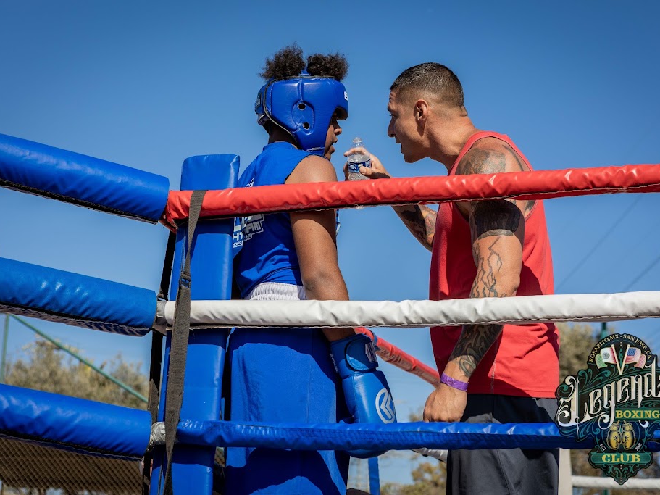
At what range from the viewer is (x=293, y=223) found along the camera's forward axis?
2491mm

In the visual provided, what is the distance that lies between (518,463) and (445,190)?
35.9 inches

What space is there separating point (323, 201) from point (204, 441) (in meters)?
0.75

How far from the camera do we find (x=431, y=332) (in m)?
2.73

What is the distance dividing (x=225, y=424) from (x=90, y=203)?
75 centimetres

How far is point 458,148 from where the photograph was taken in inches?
119

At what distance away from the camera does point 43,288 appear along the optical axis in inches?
82.1

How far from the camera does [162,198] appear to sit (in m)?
2.32

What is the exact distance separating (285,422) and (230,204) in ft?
2.14

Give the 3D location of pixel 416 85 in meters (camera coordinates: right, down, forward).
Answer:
(0.35, -0.67, 3.16)

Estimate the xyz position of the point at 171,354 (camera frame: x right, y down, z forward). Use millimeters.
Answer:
(-448, 302, 2173)

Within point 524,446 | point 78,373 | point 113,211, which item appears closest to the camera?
point 524,446

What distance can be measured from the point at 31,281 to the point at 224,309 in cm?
52

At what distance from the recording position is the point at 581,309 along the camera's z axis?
6.46ft

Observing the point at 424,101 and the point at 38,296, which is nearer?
the point at 38,296

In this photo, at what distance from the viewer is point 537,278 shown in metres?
2.68

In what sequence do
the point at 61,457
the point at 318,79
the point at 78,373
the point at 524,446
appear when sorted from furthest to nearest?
1. the point at 78,373
2. the point at 61,457
3. the point at 318,79
4. the point at 524,446

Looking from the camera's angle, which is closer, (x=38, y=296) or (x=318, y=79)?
(x=38, y=296)

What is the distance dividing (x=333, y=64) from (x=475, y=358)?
136cm

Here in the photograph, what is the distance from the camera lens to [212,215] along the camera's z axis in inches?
90.7

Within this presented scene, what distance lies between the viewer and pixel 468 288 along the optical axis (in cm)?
268

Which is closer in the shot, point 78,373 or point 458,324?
point 458,324

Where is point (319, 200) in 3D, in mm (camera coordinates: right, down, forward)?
(-29, -136, 2221)
